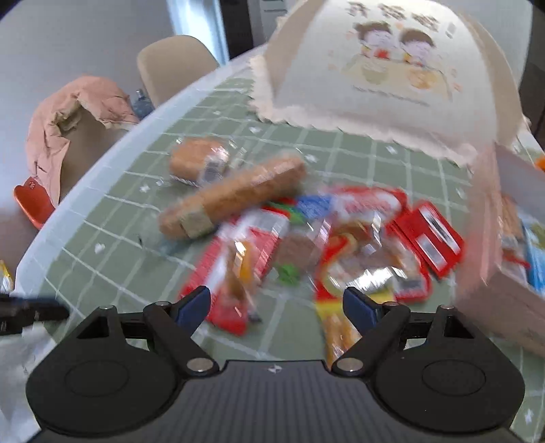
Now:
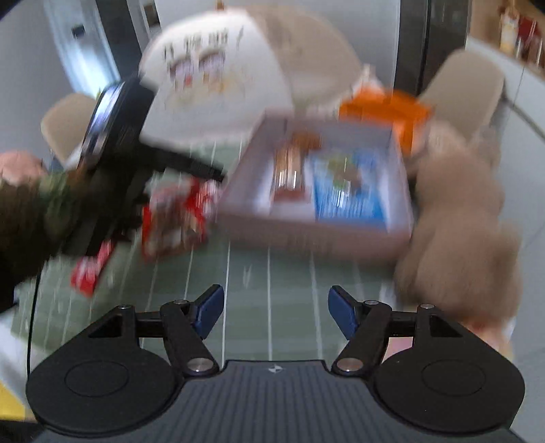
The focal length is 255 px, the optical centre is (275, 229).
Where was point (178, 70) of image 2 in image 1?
[370, 35]
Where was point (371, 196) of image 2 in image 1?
out of view
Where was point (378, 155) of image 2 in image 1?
out of view
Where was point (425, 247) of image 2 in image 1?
out of view
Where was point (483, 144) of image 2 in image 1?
out of view
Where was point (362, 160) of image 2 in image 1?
out of view
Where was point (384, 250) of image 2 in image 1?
out of view
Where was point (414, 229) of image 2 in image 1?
out of view
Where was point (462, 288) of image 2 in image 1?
out of view
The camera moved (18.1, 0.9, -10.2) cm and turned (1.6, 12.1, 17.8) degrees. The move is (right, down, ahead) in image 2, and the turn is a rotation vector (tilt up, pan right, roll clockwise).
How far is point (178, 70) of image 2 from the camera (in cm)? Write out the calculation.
Match in image 1: (370, 35)
Lens distortion: too large to triangulate
Depth ~ 40.6 cm
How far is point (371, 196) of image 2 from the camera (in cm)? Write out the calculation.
Match in image 1: out of view, so can't triangulate
Depth ~ 30.8 cm
